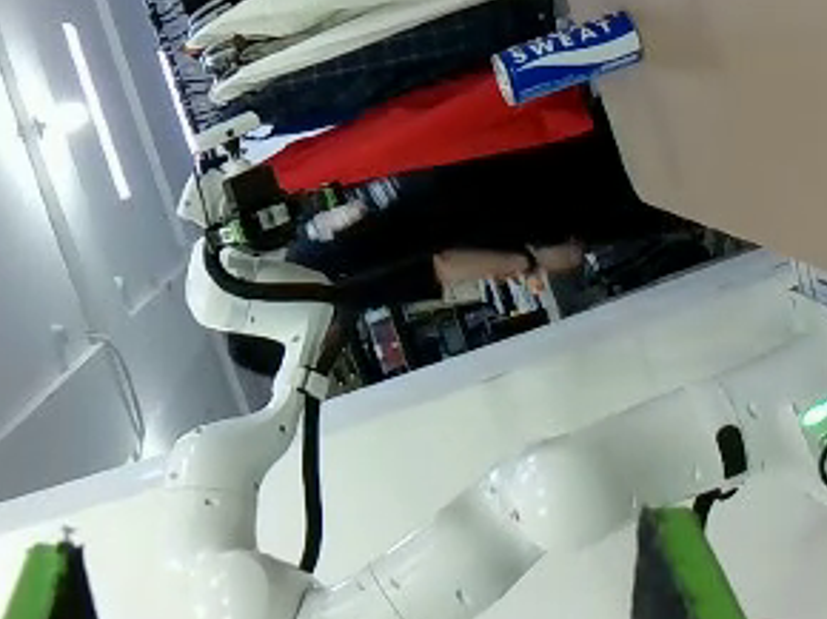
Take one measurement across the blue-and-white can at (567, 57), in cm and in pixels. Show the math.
Real span ~ 13.9 cm
Endpoints: (497, 81), (638, 34)
Apparent span = sqrt((638 - 497)**2 + (81 - 34)**2) = 149 px
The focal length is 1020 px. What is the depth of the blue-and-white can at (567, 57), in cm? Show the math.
Distance = focal length * real span / apparent span = 1020 * 13.9 / 149 = 95.2 cm
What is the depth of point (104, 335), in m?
4.794
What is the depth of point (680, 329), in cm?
209.8
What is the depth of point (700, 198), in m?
0.904
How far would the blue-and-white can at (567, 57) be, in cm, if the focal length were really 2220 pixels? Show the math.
Distance = focal length * real span / apparent span = 2220 * 13.9 / 149 = 207.1 cm
